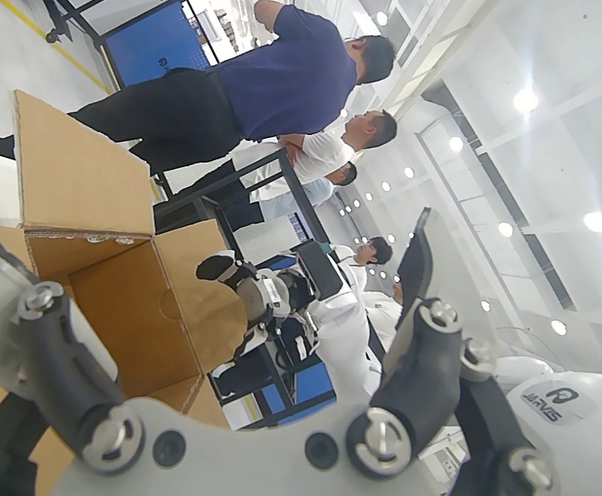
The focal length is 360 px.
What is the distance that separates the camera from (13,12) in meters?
1.719

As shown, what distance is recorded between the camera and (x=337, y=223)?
6.763 m

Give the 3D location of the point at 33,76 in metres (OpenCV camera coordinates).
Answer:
(-1.533, -0.976, 1.731)

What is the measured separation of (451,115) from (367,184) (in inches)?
70.84

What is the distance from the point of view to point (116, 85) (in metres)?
3.153

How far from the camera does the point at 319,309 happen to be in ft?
1.899

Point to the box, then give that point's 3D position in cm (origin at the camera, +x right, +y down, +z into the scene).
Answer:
(119,288), at (-28.2, 6.6, 53.8)

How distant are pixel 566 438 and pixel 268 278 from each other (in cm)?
37.1

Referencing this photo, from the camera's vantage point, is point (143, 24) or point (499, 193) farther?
point (499, 193)

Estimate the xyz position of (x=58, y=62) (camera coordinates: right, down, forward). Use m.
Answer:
(-1.683, -1.284, 2.114)

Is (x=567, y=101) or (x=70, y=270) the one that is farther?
(x=567, y=101)

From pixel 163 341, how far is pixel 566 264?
641.4cm

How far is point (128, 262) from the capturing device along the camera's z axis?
21.18 inches

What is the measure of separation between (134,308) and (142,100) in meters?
0.883

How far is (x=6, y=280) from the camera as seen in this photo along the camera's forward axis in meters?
0.077

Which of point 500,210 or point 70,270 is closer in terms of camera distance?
point 70,270

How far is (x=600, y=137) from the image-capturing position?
4.496 m

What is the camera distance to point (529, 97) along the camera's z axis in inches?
191.31
